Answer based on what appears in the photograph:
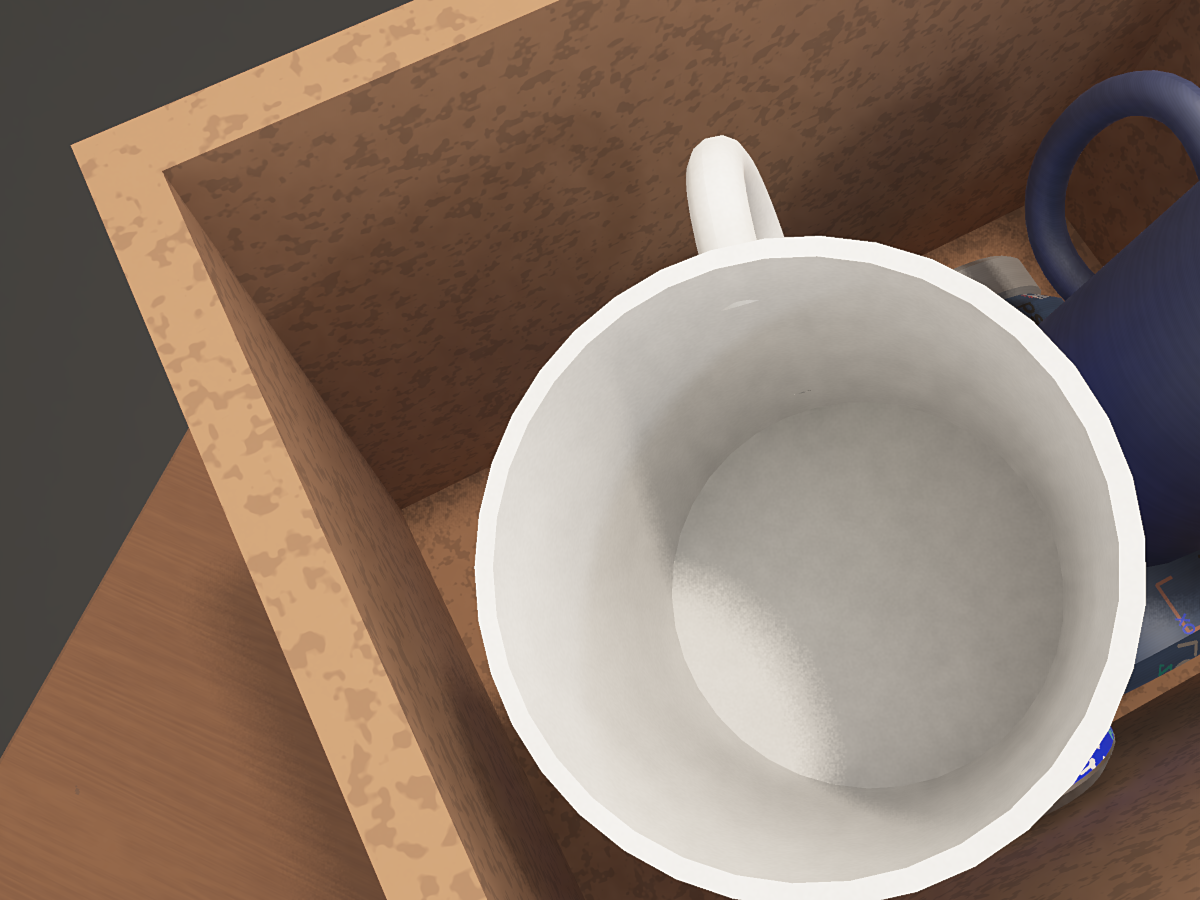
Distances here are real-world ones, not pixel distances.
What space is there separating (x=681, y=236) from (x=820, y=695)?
13.1 centimetres

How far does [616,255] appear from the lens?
297 millimetres

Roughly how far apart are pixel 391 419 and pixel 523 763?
126 mm

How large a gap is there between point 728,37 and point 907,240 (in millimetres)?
187

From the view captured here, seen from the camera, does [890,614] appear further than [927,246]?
No

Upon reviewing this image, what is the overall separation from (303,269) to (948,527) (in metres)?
0.150

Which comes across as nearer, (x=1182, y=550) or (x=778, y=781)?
(x=778, y=781)

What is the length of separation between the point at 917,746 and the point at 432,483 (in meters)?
0.201

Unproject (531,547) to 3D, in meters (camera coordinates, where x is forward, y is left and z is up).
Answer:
(0.180, 0.011, -0.016)

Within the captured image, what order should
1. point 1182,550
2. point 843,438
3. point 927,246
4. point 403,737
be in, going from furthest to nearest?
1. point 927,246
2. point 1182,550
3. point 843,438
4. point 403,737

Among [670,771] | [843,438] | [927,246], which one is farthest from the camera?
[927,246]

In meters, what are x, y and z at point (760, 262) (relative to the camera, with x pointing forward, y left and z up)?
(0.161, -0.023, 0.027)

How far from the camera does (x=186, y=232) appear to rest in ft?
0.601

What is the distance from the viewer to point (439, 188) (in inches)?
9.06

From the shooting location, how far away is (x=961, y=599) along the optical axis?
0.240m

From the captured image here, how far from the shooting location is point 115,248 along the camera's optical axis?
182mm

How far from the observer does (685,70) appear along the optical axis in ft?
0.772

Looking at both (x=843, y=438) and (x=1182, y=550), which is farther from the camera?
(x=1182, y=550)

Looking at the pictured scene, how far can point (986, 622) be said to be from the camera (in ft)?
0.778

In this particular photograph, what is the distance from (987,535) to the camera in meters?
0.240

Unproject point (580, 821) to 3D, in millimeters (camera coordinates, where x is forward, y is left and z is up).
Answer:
(359, 6, -121)

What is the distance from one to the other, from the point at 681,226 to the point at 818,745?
0.141 m

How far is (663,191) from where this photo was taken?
0.278 metres
